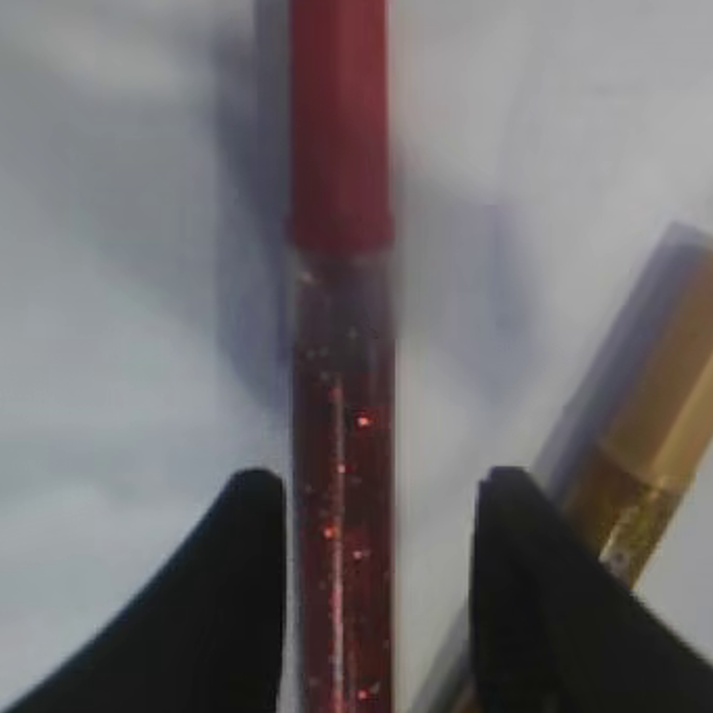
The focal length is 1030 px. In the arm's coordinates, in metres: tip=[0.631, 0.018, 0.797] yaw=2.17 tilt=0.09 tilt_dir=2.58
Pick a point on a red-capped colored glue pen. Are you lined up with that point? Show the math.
Red-capped colored glue pen: pixel (341, 226)
Going straight down, the gripper lands at: (371, 488)
Offset right in the image: about -0.004 m
Offset up in the image: about 0.037 m
Image right, in the arm's axes = (cos(yaw), sin(yaw)) = (cos(2.17), sin(2.17)) = (-0.564, 0.826)
Image up, in the arm's axes = (-sin(yaw), cos(yaw)) = (-0.826, -0.564)
Move = offset right * image right + offset up * image up = -0.004 * (-0.564, 0.826) + 0.037 * (-0.826, -0.564) = (-0.028, -0.024) m
Goal = tip + move = (0.631, 0.018) + (-0.028, -0.024) = (0.603, -0.006) m
Distance to move = sqrt((-0.028)^2 + (-0.024)^2) = 0.037 m
Lined up (within 0.02 m)? 0.037 >= 0.02, so no
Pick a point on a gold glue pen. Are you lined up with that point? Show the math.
Gold glue pen: pixel (634, 477)
Going straight down, the gripper lands at: (371, 488)
Offset right in the image: about 0.037 m
Offset up in the image: about 0.000 m
Image right, in the arm's axes = (cos(yaw), sin(yaw)) = (cos(2.17), sin(2.17)) = (-0.564, 0.826)
Image up, in the arm's axes = (-sin(yaw), cos(yaw)) = (-0.826, -0.564)
Move = offset right * image right + offset up * image up = 0.037 * (-0.564, 0.826) + 0.000 * (-0.826, -0.564) = (-0.021, 0.031) m
Goal = tip + move = (0.631, 0.018) + (-0.021, 0.031) = (0.610, 0.049) m
Distance to move = sqrt((-0.021)^2 + 0.031^2) = 0.037 m
Lined up (within 0.02 m)? 0.037 >= 0.02, so no
